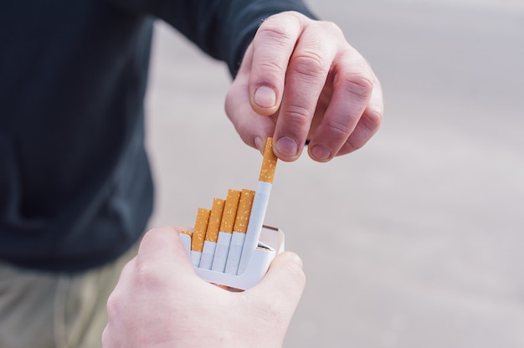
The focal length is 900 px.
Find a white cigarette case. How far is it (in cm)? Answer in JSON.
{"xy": [253, 265], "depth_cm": 51.1}
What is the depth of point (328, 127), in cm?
52.3
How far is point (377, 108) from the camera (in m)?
0.542
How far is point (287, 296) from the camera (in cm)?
49.0
